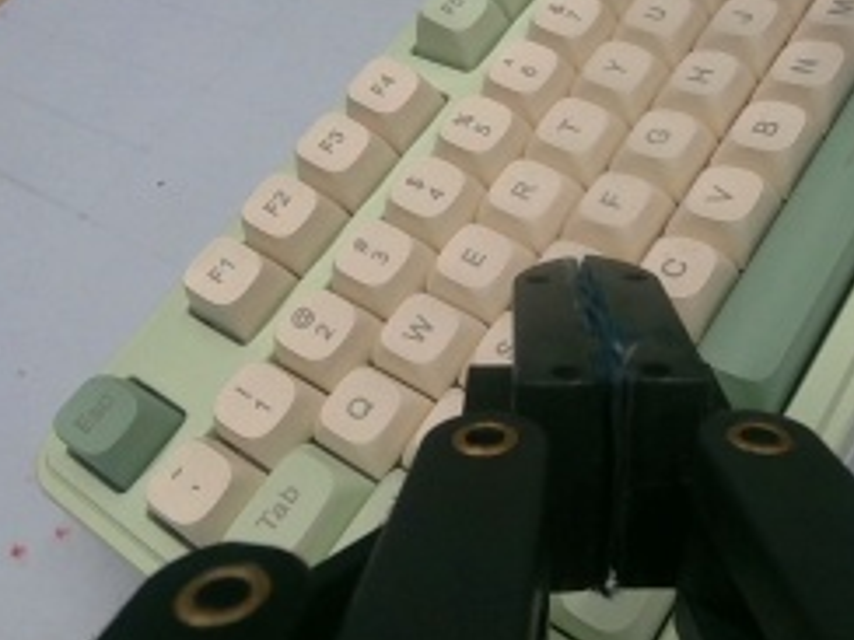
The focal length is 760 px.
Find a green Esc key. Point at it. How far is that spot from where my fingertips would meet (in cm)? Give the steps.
Where the fingertips would meet: at (573, 342), depth ~ 10.8 cm
Green Esc key: at (120, 421), depth ~ 14.7 cm
Ahead = object depth - fingertip depth = 14.7 - 10.8 = 3.9 cm
Right of the fingertips ~ -8.6 cm
Down from the fingertips ~ 1.4 cm
Straight-line distance = sqrt(ahead**2 + right**2 + down**2) = sqrt(3.9**2 + (-8.6)**2 + 1.4**2) = 9.5 cm
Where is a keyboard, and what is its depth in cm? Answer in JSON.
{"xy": [726, 120], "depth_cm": 16.1}
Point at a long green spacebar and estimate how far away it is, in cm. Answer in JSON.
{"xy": [764, 337], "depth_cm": 13.3}
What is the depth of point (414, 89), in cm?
17.4
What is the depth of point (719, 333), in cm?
13.6
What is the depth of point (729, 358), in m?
0.132
